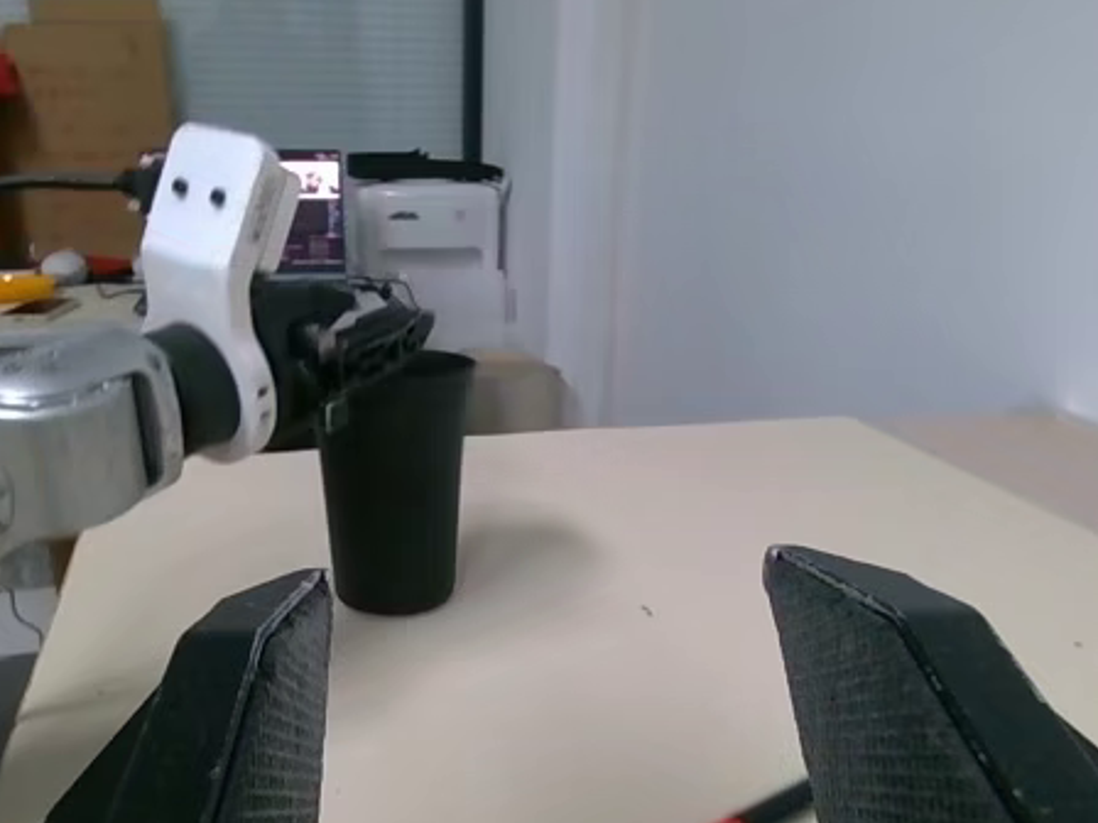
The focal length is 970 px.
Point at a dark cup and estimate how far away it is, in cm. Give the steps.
Position in the image: (393, 464)
Edge pixels: (323, 475), (460, 487)
Apparent size = √((460 − 323)² + (487 − 475)²) = 138 px
Physical size ≈ 6.2 cm
Distance from the camera = focal length × physical size ÷ apparent size = 970 × 6.2 ÷ 138 = 43.6 cm
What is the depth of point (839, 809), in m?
0.085
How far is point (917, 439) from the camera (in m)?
0.741
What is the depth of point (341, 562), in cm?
46.4
